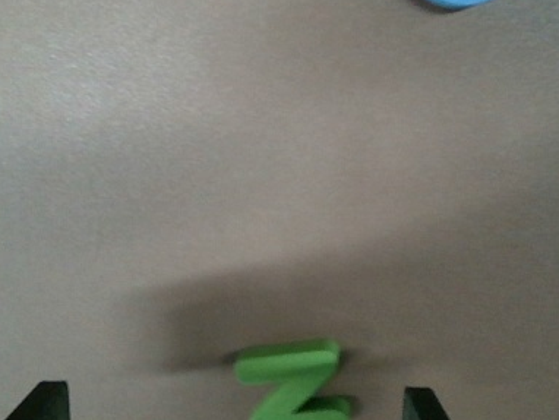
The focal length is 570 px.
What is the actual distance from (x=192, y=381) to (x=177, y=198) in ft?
0.201

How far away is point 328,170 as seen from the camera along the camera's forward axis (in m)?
0.162

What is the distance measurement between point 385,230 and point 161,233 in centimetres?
6.7

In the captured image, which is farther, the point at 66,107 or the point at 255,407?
the point at 255,407

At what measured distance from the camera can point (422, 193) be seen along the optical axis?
0.161 metres

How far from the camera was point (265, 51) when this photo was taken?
0.155m

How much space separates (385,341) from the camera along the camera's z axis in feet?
0.572

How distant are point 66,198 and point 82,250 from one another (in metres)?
0.017

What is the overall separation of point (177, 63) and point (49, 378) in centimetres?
11.4

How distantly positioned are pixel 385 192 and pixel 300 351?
0.054 meters

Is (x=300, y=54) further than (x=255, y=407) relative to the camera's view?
No

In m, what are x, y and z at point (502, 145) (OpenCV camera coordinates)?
(0.061, -0.018, 0.155)

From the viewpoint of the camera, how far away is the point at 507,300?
6.58 inches

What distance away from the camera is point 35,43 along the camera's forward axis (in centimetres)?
16.0

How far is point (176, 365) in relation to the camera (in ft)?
0.603

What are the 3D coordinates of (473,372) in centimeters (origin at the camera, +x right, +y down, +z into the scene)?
(5.9, 5.0, 17.4)

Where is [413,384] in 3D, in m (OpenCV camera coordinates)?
(0.042, 0.054, 0.177)

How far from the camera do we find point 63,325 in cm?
18.4

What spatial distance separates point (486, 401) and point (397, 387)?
0.090 feet

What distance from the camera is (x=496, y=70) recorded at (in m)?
0.150
